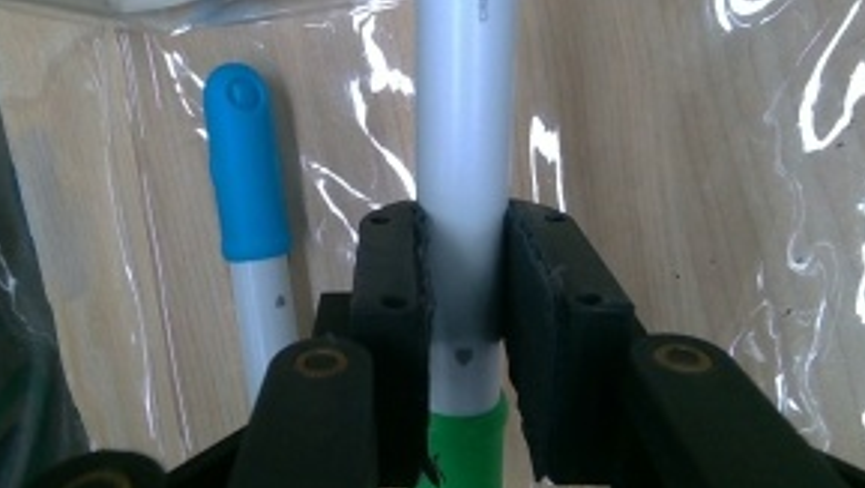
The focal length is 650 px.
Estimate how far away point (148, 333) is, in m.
0.18
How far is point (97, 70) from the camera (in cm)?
17.3
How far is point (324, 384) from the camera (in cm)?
6.8
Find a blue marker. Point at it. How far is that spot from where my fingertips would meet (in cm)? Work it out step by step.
Where the fingertips would meet: at (457, 247), depth ~ 11.2 cm
Blue marker: at (246, 172), depth ~ 15.5 cm
Forward = object depth - fingertip depth = 15.5 - 11.2 = 4.3 cm
Right of the fingertips ~ -4.7 cm
Down from the fingertips ~ -1.5 cm
Total distance = sqrt(forward**2 + right**2 + down**2) = sqrt(4.3**2 + (-4.7)**2 + (-1.5)**2) = 6.5 cm
